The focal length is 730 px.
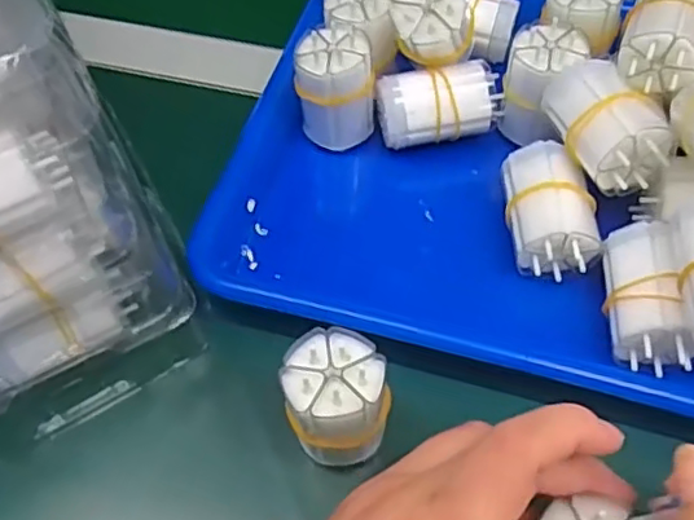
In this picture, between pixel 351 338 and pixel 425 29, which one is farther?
pixel 425 29

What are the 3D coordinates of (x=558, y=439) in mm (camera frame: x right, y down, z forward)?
(65, 55, 222)

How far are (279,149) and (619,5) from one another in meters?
0.19

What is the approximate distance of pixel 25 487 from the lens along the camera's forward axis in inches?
13.00

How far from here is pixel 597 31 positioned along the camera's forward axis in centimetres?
37.8

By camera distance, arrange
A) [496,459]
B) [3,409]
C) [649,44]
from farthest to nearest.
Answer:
1. [649,44]
2. [3,409]
3. [496,459]

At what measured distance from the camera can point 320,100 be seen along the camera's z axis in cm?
37.0

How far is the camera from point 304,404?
272mm

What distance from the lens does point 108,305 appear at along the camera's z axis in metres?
0.34

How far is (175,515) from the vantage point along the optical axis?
1.017ft

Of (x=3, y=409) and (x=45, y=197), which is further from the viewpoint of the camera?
(x=3, y=409)

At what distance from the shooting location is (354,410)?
0.27m

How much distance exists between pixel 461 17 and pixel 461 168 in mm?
80

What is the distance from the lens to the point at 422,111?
0.38 metres

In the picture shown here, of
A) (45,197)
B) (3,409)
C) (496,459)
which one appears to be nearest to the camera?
(496,459)

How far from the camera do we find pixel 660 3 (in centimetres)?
34.8

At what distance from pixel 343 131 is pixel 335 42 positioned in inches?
1.87

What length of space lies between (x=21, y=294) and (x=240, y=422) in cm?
11.0

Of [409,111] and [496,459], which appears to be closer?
[496,459]

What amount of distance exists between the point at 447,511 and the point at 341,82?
0.23 meters

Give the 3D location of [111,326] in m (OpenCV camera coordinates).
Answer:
(-0.107, 0.030, 0.331)

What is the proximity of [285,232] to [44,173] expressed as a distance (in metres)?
0.14

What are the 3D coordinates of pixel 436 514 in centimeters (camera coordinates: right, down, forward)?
(2.6, 7.4, 21.1)
